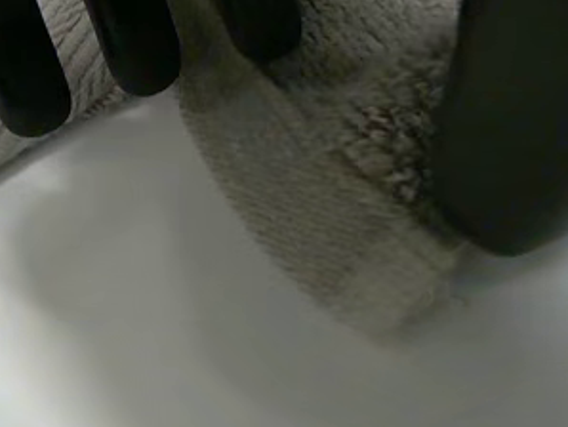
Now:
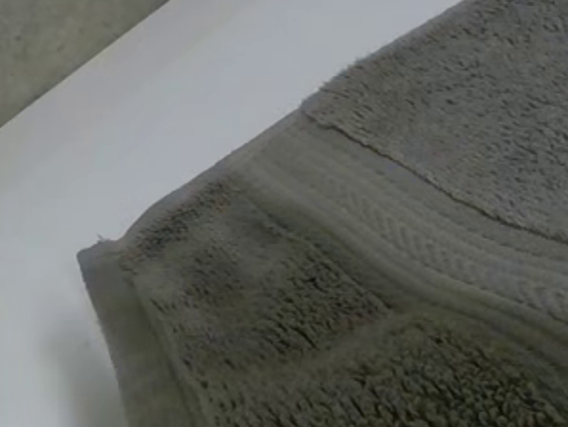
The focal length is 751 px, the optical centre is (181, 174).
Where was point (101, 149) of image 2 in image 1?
out of view
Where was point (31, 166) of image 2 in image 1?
out of view
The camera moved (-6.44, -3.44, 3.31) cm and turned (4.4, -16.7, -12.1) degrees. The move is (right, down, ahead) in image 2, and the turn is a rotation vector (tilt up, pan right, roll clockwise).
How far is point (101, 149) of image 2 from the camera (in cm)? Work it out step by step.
Match in image 1: out of view, so can't triangulate
Depth ≈ 43.0 cm
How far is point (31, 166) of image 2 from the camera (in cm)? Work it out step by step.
Match in image 1: out of view, so can't triangulate
Depth ≈ 48.1 cm
